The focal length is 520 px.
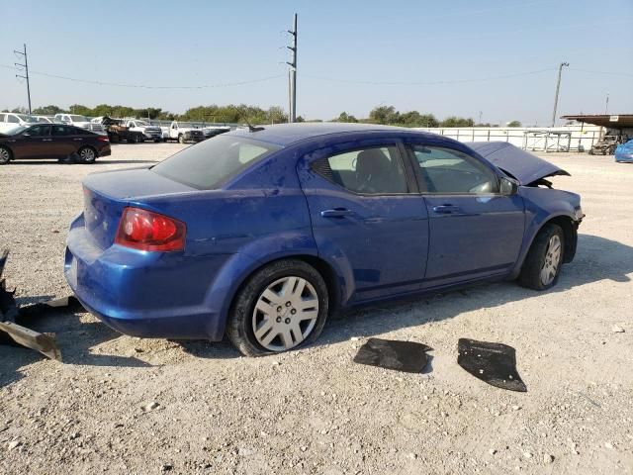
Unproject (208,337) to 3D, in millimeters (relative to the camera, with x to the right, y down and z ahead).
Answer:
(-688, 637, 3316)

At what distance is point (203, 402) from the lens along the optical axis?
2965 millimetres

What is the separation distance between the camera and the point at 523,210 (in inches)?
187

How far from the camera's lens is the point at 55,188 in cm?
1160

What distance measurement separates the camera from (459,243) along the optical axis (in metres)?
4.28

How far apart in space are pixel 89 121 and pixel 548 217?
135ft

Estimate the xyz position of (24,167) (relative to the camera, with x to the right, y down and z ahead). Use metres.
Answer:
(-9.22, -2.20, 16.47)

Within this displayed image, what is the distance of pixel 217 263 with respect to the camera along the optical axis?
124 inches

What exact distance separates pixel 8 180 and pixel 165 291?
38.8ft

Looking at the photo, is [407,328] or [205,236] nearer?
[205,236]

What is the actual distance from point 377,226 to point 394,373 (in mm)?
1039

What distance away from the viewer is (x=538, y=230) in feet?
16.3

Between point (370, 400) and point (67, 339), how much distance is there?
2.14m

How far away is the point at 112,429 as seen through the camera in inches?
105

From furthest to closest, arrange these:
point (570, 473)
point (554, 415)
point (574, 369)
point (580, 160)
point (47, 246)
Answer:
point (580, 160)
point (47, 246)
point (574, 369)
point (554, 415)
point (570, 473)

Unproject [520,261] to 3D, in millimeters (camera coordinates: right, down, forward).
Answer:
(1915, 227, 4898)

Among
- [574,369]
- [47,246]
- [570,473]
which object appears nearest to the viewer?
[570,473]

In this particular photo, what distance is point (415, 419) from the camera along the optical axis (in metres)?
2.88

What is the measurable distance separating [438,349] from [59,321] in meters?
2.82

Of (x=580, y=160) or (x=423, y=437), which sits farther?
(x=580, y=160)

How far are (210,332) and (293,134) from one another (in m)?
1.59

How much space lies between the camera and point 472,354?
3.69m

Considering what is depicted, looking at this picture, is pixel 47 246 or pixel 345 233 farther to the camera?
pixel 47 246
